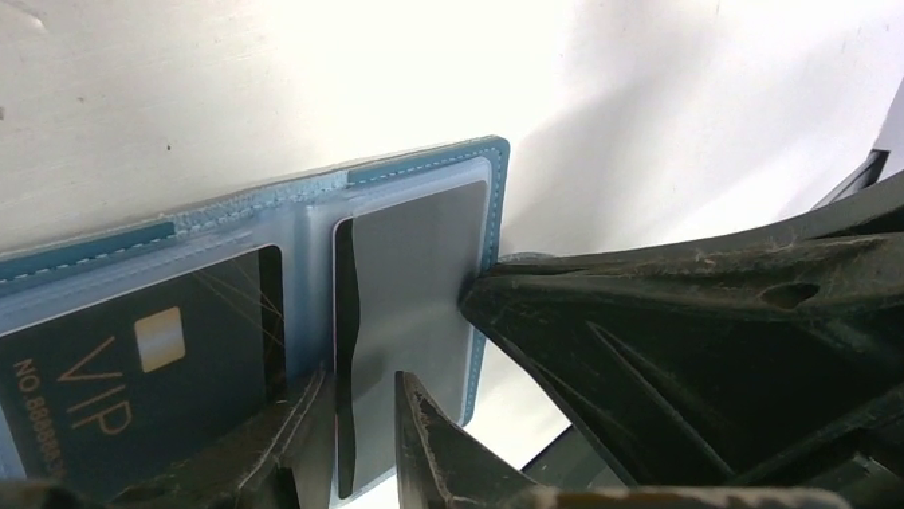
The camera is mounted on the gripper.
Would a gripper moving from the black VIP card @ 111,364 to the grey card @ 421,284 need to go rightward in the frame? Answer in JSON.
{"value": "yes"}

If the picture were rotated 90 degrees to the left, would the black VIP card @ 111,364 sit below or above the grey card @ 421,284? Answer in JSON.
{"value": "below"}

To find the card holder @ 6,274 in a copy of this photo flipped top-to-bottom, should you look on the right or left? Answer in JSON.
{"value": "left"}

Under the rule 'ignore the black VIP card @ 111,364 unless it is the farther of it and the grey card @ 421,284 from the lens', is the black VIP card @ 111,364 ignored? Answer in JSON.
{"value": "yes"}

